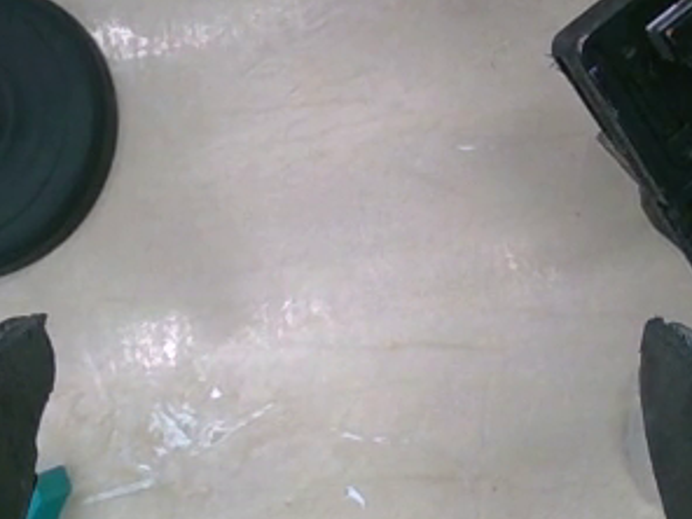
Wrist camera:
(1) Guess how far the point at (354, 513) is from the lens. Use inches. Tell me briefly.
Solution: From where the picture was taken, the point at (354, 513) is about 13.6in away.
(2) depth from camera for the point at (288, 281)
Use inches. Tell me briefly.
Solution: The point at (288, 281) is at a depth of 13.9in.
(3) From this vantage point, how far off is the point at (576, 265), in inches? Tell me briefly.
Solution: Along the camera's viewing axis, the point at (576, 265) is 13.5in out.
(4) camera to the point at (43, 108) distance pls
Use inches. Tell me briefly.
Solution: The camera sees the point at (43, 108) at a depth of 13.9in.
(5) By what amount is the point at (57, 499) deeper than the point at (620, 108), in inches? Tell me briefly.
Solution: Relative to the point at (620, 108), the point at (57, 499) is further back by 4.9in.
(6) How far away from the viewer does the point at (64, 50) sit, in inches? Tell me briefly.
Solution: The distance from the camera to the point at (64, 50) is 14.0in.
